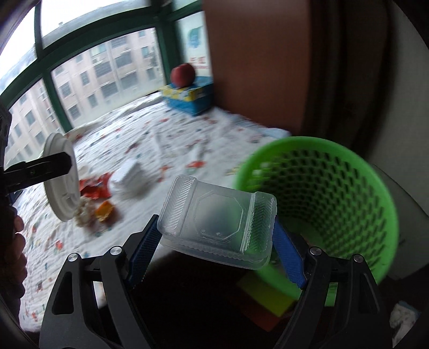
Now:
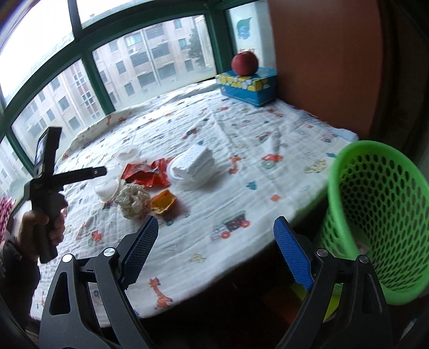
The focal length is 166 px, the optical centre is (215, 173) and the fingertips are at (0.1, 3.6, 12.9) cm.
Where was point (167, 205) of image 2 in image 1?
[107, 213]
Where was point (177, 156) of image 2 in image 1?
[116, 170]
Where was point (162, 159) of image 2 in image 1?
[107, 173]
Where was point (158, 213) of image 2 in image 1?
[101, 220]
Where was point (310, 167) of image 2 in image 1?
[231, 169]
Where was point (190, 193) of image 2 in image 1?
[126, 202]
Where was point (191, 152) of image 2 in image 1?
[124, 167]
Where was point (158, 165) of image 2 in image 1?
[102, 179]
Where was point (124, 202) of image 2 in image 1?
[75, 213]
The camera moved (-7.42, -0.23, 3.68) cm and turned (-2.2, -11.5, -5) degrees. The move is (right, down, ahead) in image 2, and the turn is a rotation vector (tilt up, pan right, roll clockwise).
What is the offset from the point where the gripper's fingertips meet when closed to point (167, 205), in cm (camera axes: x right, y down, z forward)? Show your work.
Same point in image 1: (107, 213)
Lens distortion: too large to triangulate
Depth: about 25.4 cm
Right of the camera: about -7.7 cm
Down from the camera: about 5.1 cm
Offset = (right, down, depth) - fingertips = (-7.7, 5.1, 25.4) - (0.1, 3.6, 12.9) = (-7.8, 1.5, 12.5) cm
Between the fingers? no
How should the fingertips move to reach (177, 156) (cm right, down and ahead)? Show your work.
Same point in image 1: (116, 170)
Lens distortion: too large to triangulate
Depth: about 33.1 cm
Right of the camera: about -7.9 cm
Down from the camera: about -3.4 cm
Offset = (right, down, depth) - fingertips = (-7.9, -3.4, 33.1) - (0.1, 3.6, 12.9) = (-8.0, -7.0, 20.2) cm
Between the fingers? no
